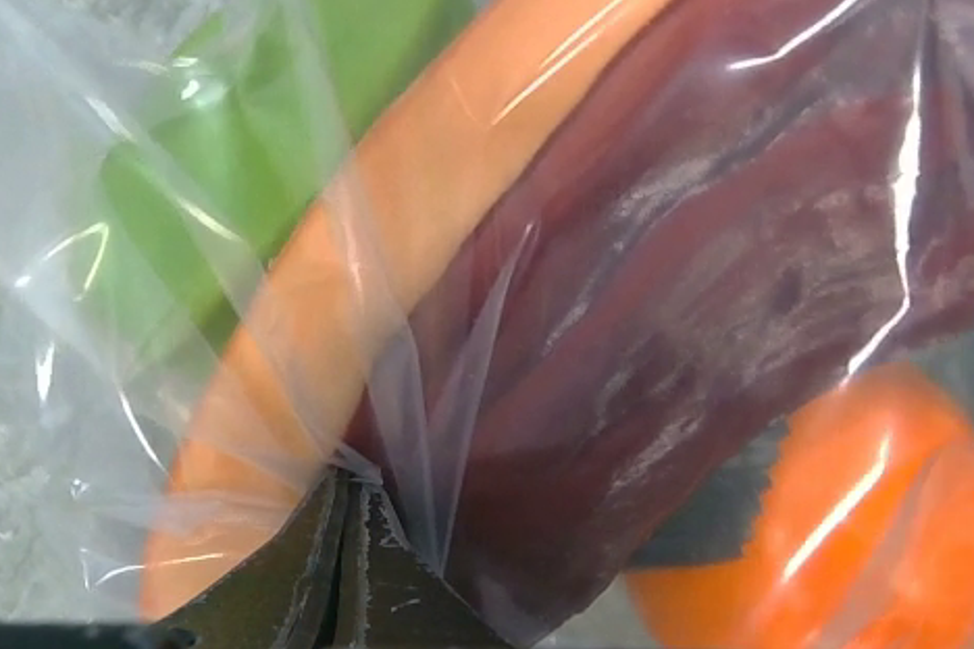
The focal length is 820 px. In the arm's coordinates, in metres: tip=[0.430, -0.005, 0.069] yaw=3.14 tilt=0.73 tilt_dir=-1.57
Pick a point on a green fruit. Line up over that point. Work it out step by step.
Green fruit: at (267, 111)
Where the gripper would land: (360, 459)
Gap right in the picture ≈ -0.024 m
Gap up in the picture ≈ 0.078 m
Picture right, in the arm's axes = (cos(yaw), sin(yaw)) = (cos(3.14), sin(3.14)) = (-1.000, 0.002)
Picture up, in the arm's axes = (-sin(yaw), cos(yaw)) = (-0.002, -1.000)
Move = gap right × picture right + gap up × picture up = -0.024 × (-1.000, 0.002) + 0.078 × (-0.002, -1.000) = (0.024, -0.078) m
Target = tip + move = (0.430, -0.005) + (0.024, -0.078) = (0.454, -0.083) m
Distance to move = √(0.024² + (-0.078)²) = 0.082 m
Lined up before the move (within 0.02 m)? 0.082 ≥ 0.02, so no
